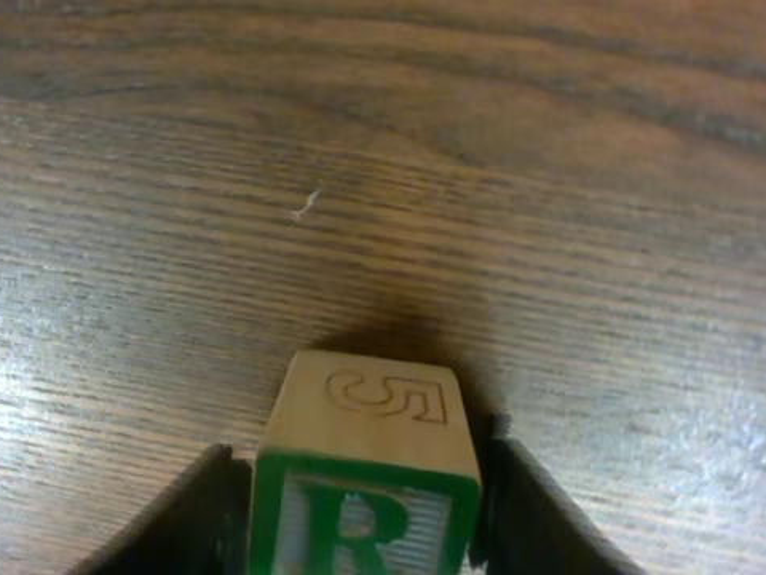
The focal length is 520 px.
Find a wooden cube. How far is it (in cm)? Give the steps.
Position in the image: (369, 473)
Edge pixels: (257, 463), (476, 463)
Span in pixels = 476 - 257 = 219 px
Physical span: about 3.0 cm
Depth = focal length * physical span / span in pixels = 520 * 3.0 / 219 = 7.1 cm
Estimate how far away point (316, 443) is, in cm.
7.2
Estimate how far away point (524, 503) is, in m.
0.067
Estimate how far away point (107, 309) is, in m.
0.099
